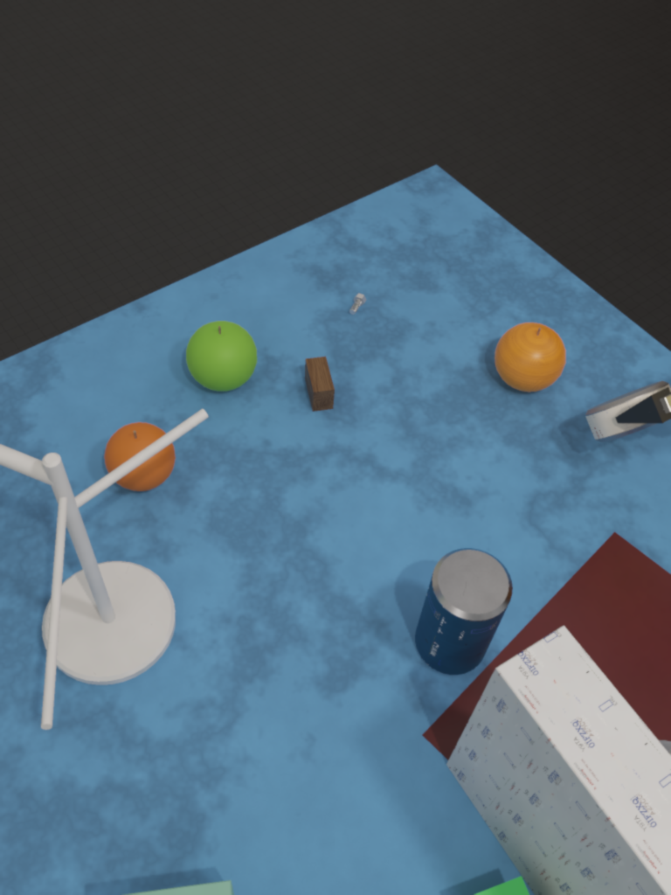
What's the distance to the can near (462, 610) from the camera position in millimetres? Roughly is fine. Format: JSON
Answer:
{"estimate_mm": 702}
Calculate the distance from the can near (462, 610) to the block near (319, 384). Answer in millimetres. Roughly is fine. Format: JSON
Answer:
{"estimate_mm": 337}
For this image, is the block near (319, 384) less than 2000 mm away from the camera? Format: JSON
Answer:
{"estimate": true}
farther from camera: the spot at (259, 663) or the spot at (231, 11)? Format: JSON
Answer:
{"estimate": "spot at (231, 11)"}
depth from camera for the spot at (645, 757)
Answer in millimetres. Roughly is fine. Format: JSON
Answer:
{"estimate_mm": 548}
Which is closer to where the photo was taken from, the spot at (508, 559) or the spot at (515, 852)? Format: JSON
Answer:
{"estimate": "spot at (515, 852)"}
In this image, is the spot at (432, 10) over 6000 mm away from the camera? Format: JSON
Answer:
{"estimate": false}
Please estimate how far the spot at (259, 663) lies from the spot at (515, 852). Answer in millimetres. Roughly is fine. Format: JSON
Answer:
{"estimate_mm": 263}
